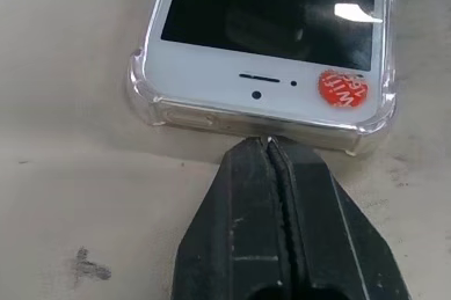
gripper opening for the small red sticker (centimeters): 1.1
